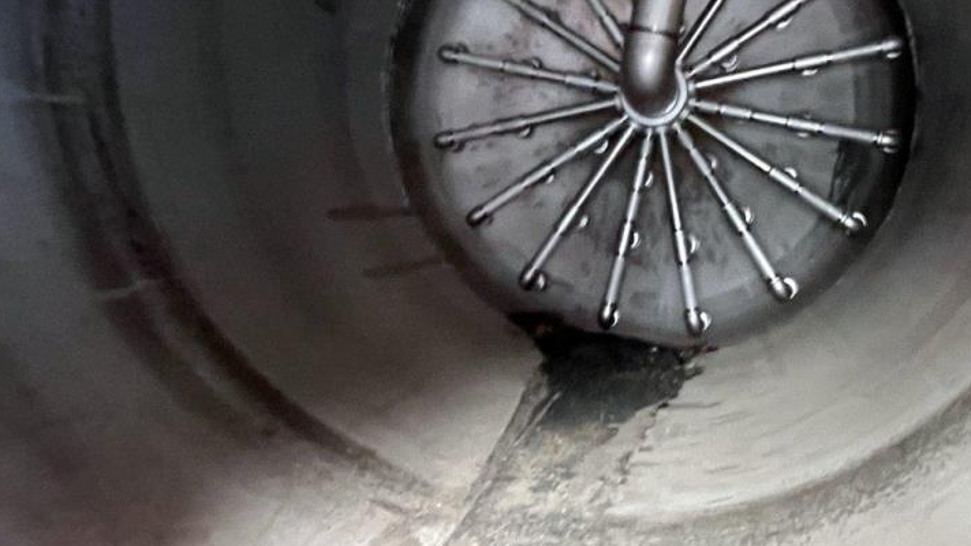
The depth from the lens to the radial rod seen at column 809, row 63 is 13.0 ft.
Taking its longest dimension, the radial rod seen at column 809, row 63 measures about 2.1 ft.
